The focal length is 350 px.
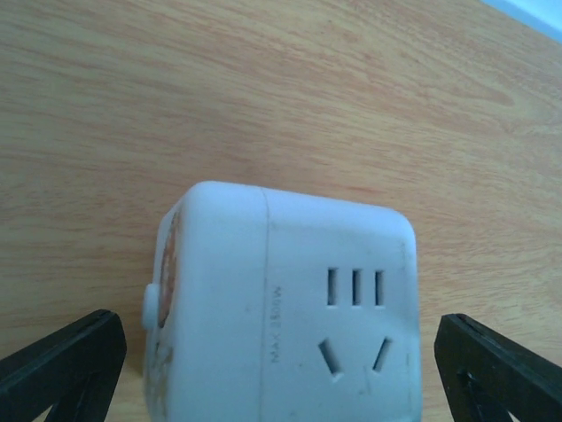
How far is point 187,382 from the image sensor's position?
60mm

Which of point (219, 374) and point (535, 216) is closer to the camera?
point (219, 374)

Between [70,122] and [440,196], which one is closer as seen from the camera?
[70,122]

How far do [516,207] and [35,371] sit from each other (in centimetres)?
23.6

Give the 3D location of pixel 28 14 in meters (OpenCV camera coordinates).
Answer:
(-0.080, -0.062, 0.108)

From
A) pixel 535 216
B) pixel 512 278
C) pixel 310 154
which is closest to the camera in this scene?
pixel 310 154

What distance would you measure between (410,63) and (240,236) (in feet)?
0.542

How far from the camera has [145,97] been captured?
0.395ft

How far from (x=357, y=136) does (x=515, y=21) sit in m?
0.183

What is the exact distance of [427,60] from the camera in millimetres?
192

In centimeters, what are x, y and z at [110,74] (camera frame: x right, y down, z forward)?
(-5.8, -4.6, 11.6)

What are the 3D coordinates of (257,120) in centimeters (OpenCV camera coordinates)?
(-0.9, -3.6, 13.8)

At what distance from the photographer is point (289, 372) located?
66 millimetres

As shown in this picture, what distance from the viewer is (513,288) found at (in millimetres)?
192

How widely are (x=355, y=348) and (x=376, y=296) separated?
13mm

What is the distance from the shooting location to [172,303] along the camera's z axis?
0.216ft

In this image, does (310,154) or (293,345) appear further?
(310,154)

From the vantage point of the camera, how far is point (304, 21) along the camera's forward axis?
0.518 ft

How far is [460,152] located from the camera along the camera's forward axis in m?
0.191

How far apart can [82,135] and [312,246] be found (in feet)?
0.280

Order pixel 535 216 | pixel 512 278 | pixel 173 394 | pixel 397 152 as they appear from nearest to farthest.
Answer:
1. pixel 173 394
2. pixel 397 152
3. pixel 512 278
4. pixel 535 216

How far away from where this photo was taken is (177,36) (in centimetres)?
12.9

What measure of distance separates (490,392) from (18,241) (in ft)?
0.415
